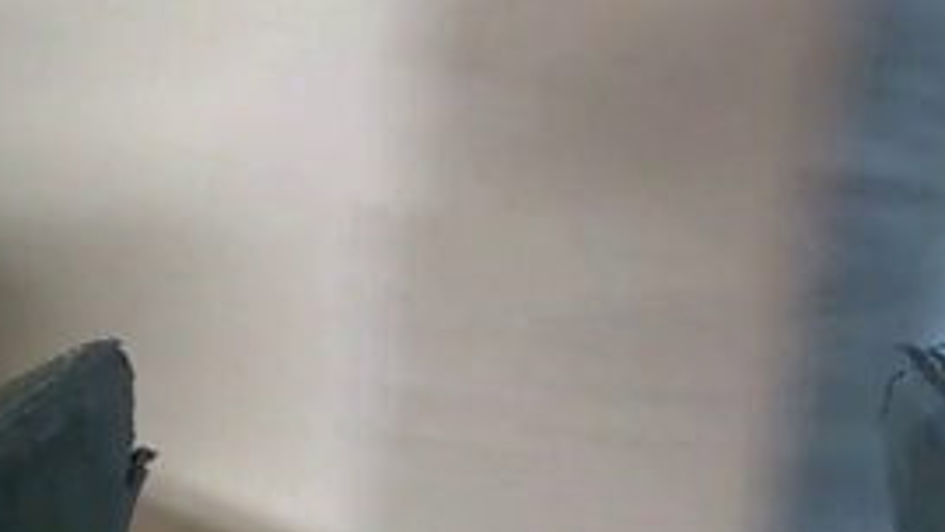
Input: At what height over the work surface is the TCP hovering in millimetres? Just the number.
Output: 122
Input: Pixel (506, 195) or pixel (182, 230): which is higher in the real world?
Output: pixel (506, 195)
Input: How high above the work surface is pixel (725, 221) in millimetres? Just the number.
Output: 58
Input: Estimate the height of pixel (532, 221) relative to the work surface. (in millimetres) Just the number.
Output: 72
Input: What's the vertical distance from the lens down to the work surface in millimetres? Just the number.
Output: 245
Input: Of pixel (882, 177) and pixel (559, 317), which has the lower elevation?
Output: pixel (882, 177)
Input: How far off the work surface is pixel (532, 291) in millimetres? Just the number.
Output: 72
